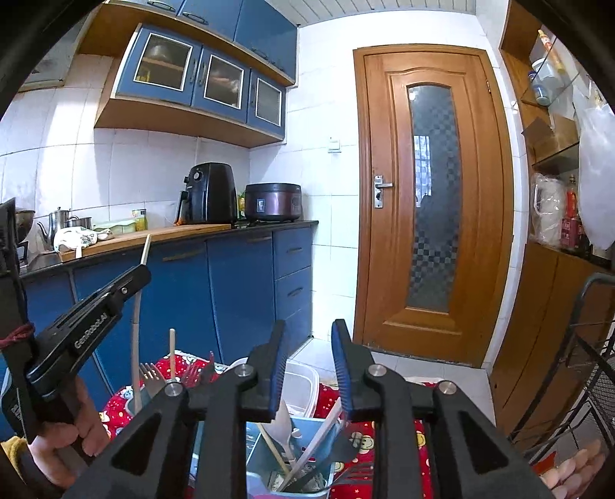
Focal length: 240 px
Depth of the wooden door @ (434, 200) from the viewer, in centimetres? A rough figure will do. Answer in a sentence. The camera sees the wooden door @ (434, 200) at a depth of 106 centimetres.
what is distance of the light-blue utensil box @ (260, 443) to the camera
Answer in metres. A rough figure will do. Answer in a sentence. From the viewpoint of this photo, the light-blue utensil box @ (260, 443) is 0.15 metres away.
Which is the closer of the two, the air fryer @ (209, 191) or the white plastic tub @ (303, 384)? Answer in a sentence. When the air fryer @ (209, 191) and the white plastic tub @ (303, 384) are compared by distance to the camera, the closer is the white plastic tub.
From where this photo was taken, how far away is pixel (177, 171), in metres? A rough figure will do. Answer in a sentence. In camera coordinates, pixel (177, 171) has a depth of 1.04 metres.
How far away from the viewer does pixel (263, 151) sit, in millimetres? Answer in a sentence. Looking through the camera, pixel (263, 151) is about 1452 millimetres away.
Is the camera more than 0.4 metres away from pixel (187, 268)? Yep.
